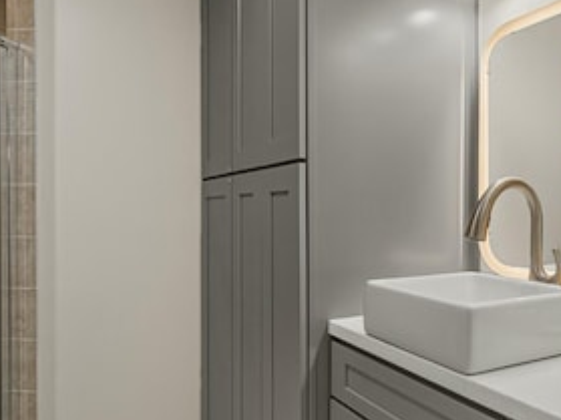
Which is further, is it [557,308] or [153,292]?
[153,292]

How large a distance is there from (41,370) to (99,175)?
82 cm

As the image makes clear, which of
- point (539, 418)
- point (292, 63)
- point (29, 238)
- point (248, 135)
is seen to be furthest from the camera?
point (29, 238)

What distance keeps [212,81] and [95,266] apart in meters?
0.95

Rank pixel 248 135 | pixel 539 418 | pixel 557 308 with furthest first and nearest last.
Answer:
pixel 248 135
pixel 557 308
pixel 539 418

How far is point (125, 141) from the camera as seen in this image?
95.0 inches

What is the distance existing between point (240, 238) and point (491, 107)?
1018mm

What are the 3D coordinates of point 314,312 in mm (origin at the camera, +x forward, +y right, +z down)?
(1458, 109, 292)

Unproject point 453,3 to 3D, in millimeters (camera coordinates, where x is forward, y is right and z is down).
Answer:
(1633, 583, -688)

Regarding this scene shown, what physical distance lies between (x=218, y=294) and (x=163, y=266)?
13.7 inches

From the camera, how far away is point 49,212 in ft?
7.46

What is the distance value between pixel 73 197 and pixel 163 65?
2.34 ft

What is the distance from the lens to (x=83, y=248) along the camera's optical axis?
2339 millimetres

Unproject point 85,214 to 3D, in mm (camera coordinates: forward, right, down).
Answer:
(2342, -799, 18)

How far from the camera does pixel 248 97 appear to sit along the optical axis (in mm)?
1871

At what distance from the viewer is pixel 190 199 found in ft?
8.28

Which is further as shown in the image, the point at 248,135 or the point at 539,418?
the point at 248,135

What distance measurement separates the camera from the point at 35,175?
222 centimetres

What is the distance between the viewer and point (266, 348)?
1.71m

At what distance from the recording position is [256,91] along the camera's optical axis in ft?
5.88

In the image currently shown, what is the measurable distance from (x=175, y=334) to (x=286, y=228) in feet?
3.84

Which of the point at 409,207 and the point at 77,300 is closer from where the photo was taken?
the point at 409,207

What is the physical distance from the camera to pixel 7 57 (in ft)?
7.25
